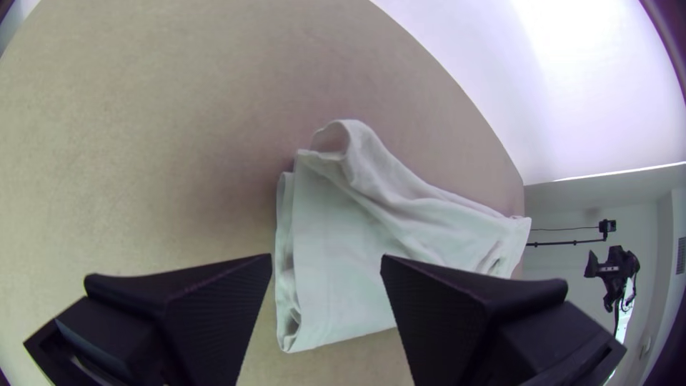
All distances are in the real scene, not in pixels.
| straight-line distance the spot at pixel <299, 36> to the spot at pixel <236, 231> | 0.164m |
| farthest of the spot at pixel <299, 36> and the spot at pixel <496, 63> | The spot at pixel <496, 63> |
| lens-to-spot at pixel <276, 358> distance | 0.146m |
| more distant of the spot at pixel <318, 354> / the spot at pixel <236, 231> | The spot at pixel <318, 354> |
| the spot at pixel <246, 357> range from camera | 0.133m |
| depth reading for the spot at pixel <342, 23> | 0.209m |
